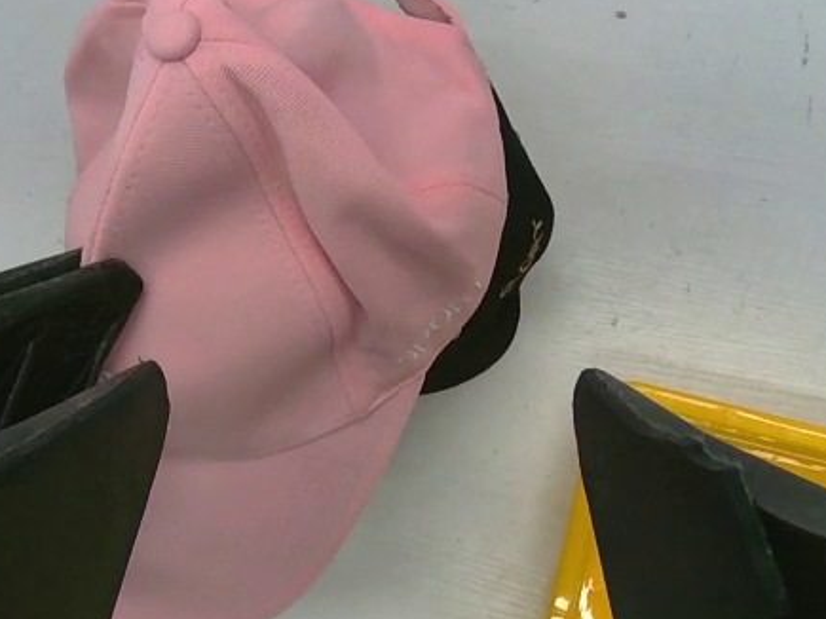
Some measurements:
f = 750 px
[request] Quick one: the pink hat relative to the gripper fingertips, in m, axes x right, y down, z forward?
[reply] (-0.025, -0.063, 0.062)
